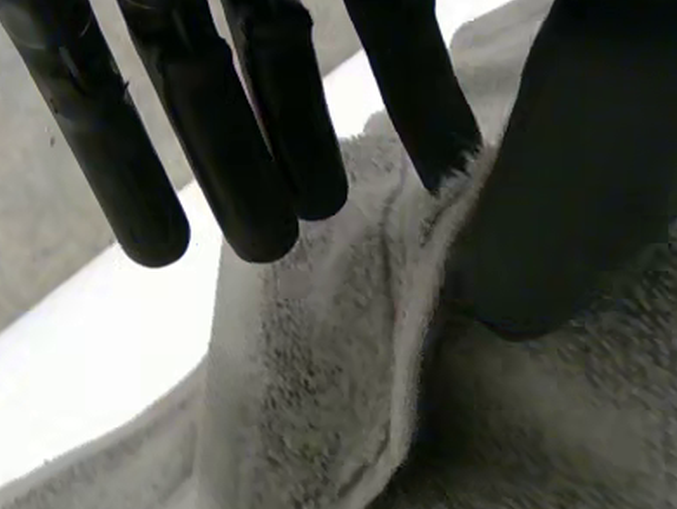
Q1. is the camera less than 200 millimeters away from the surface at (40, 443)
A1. No

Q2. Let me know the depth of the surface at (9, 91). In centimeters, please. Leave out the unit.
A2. 58

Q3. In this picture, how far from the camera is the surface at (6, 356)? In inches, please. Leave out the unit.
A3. 21

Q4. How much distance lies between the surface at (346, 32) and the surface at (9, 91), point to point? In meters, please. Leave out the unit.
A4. 0.32

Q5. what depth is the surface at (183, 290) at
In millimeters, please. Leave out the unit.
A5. 454

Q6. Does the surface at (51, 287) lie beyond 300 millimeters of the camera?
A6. Yes

